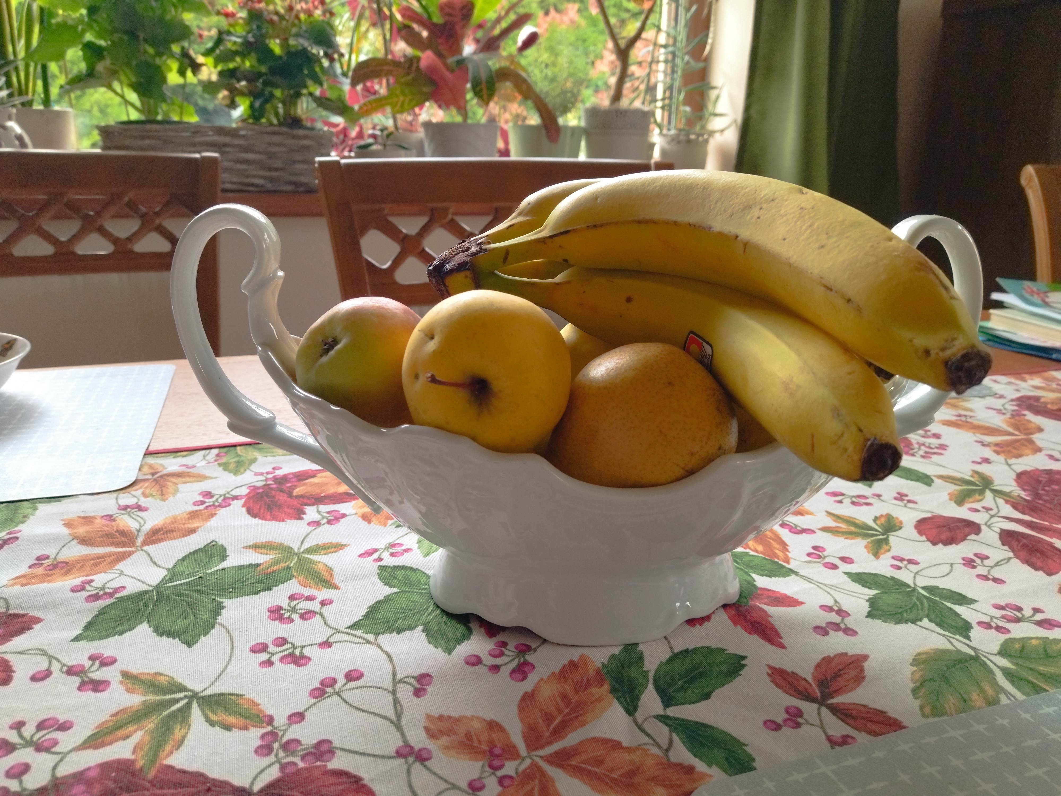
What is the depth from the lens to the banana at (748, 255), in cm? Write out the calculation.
Edges: (431, 265), (989, 368)
True size parallel to the image plane ≈ 22.0 cm
Apparent size = √((989 - 431)² + (368 - 265)²) = 567 px
Focal length ≈ 830 px
Distance = focal length · true size / apparent size = 830 · 22.0 / 567 = 32.2 cm
